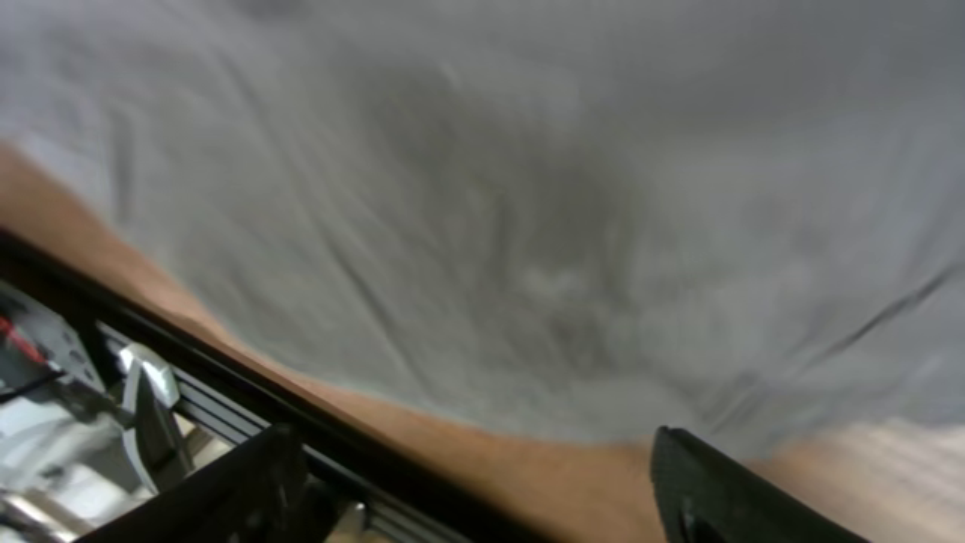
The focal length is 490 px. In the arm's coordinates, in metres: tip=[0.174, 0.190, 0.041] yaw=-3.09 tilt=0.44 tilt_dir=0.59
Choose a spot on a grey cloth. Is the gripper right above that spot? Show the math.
Grey cloth: at (575, 219)
Where the gripper would land: (552, 286)
Offset right in the picture ≈ 0.003 m
Offset up in the picture ≈ 0.023 m
Picture right, in the arm's axes = (cos(yaw), sin(yaw)) = (cos(-3.09), sin(-3.09)) = (-0.999, -0.052)
Picture up, in the arm's axes = (-sin(yaw), cos(yaw)) = (0.052, -0.999)
Move = offset right × picture right + offset up × picture up = 0.003 × (-0.999, -0.052) + 0.023 × (0.052, -0.999) = (-0.002, -0.023) m
Goal = tip + move = (0.174, 0.190) + (-0.002, -0.023) = (0.172, 0.167) m
Length of the move = √((-0.002)² + (-0.023)²) = 0.023 m
Lined up (within 0.02 m)? 0.023 ≥ 0.02, so no
